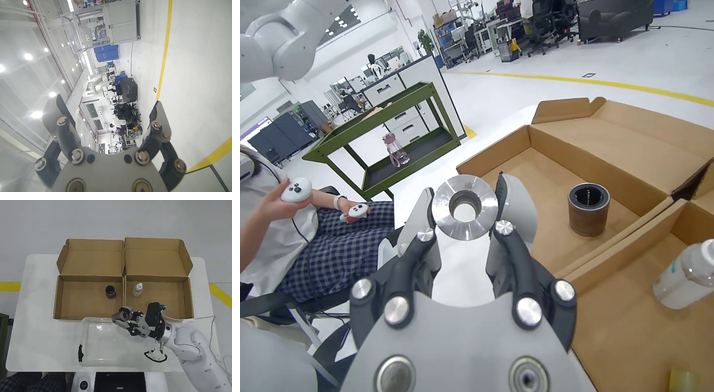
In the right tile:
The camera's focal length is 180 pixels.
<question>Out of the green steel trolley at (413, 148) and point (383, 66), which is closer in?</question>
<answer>The green steel trolley at (413, 148).</answer>
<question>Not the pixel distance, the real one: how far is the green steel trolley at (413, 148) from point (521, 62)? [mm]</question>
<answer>3455 millimeters.</answer>
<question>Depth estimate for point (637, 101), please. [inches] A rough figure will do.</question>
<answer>53 inches.</answer>
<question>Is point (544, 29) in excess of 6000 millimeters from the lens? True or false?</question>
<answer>False.</answer>
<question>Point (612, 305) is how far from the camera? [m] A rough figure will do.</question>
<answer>0.20 meters.</answer>
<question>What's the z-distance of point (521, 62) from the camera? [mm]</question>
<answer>3472 millimeters.</answer>
